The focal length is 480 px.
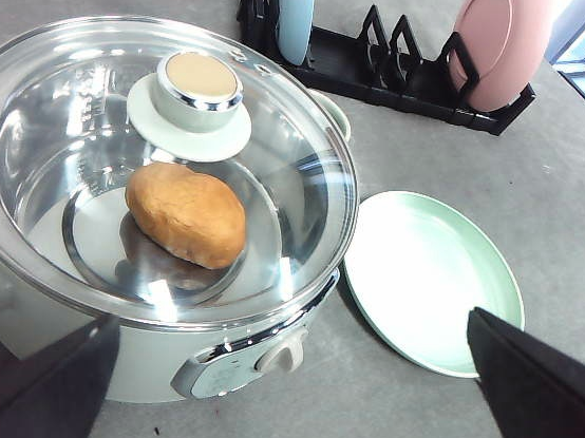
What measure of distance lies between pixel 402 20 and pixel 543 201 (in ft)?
1.052

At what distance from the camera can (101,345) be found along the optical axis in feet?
0.321

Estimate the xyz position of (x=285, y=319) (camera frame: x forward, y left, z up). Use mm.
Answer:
(272, 4, -57)

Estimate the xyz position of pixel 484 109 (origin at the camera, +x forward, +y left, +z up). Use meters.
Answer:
(0.670, -0.270, 0.155)

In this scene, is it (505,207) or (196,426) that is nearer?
(196,426)

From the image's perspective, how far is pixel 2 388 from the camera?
76 millimetres

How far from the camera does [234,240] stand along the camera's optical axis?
1.092 ft

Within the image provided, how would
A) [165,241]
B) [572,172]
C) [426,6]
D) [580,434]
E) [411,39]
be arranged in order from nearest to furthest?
[580,434]
[165,241]
[411,39]
[572,172]
[426,6]

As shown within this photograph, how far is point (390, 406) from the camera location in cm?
40.6

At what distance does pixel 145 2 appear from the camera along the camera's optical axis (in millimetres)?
603

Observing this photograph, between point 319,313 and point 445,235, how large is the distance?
0.678ft

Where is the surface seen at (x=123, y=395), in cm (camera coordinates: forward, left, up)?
(29.7, 10.3, -10.7)

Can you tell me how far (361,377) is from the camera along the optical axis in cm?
41.3

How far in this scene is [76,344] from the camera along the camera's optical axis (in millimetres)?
91

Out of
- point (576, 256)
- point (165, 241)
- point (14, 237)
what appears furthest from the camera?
point (576, 256)

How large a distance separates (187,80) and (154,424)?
9.14 inches

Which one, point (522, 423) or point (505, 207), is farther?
point (505, 207)

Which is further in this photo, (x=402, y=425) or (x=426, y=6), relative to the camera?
(x=426, y=6)

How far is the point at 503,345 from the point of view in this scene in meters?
0.094

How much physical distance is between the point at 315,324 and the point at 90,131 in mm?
241

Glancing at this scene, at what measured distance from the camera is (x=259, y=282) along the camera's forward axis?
1.216 ft

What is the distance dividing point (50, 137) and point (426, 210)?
396 mm

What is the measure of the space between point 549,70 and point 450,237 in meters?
0.601
